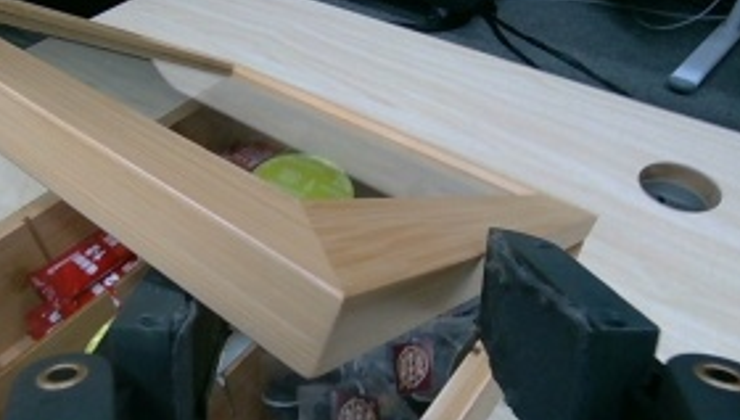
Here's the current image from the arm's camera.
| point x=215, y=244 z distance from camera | 75mm |
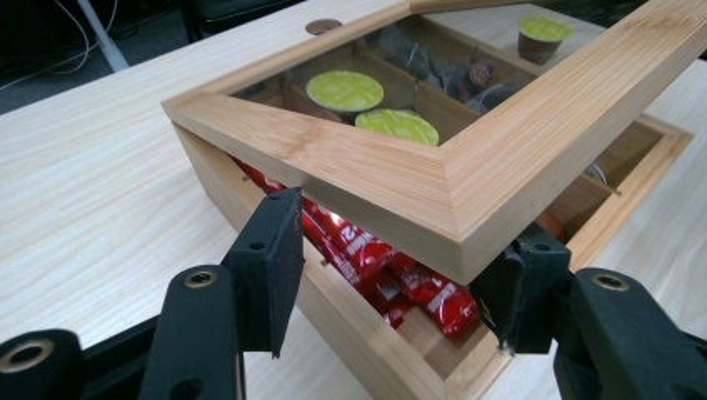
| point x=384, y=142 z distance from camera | 108mm |
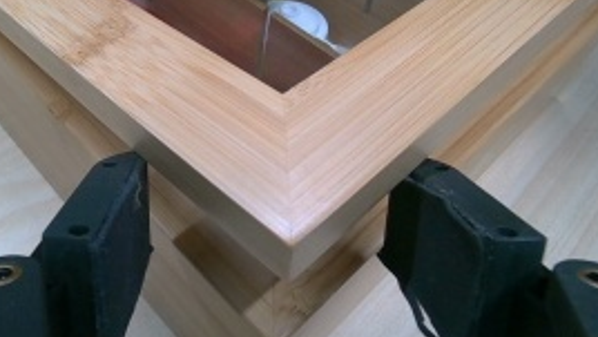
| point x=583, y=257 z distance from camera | 216mm |
